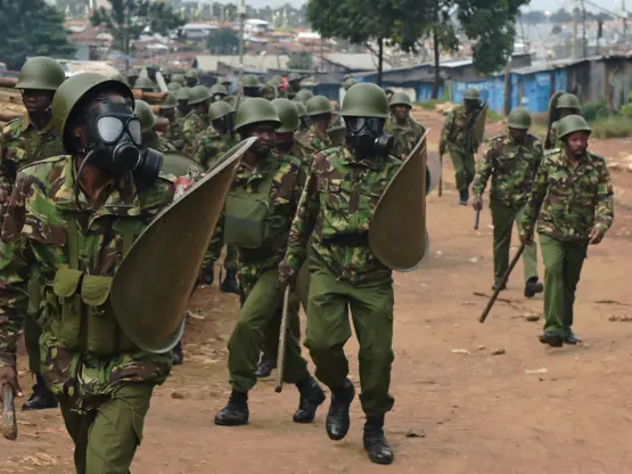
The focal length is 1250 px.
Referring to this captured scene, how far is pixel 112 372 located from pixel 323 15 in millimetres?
50262

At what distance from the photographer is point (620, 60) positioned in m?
47.9

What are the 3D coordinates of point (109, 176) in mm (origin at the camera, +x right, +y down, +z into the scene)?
(-797, -236, 4825)

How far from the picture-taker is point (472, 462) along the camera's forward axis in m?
7.34

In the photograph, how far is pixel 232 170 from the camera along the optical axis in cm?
441

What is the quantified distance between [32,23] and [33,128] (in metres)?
71.0

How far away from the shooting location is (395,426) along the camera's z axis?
829 cm

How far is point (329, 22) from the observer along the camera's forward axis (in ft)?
177

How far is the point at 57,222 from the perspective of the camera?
482cm

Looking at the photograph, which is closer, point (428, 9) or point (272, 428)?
point (272, 428)

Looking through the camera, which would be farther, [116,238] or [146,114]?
[146,114]

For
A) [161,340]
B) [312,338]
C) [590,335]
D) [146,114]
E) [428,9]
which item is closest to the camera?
[161,340]

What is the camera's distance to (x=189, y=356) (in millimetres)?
10735

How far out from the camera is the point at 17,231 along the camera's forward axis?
16.2ft

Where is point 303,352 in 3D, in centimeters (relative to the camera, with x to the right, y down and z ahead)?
(-11, 103, 1110)

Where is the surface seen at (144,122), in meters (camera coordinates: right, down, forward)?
(-1.27, -0.85, 9.25)

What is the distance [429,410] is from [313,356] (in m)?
1.89

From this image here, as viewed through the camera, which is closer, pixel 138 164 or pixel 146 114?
pixel 138 164

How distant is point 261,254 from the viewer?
808cm

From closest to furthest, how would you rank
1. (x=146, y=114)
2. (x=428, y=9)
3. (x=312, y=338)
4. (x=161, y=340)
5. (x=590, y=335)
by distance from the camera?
(x=161, y=340), (x=312, y=338), (x=146, y=114), (x=590, y=335), (x=428, y=9)

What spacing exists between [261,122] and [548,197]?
3484 millimetres

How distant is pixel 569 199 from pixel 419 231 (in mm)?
3905

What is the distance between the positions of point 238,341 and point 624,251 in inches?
432
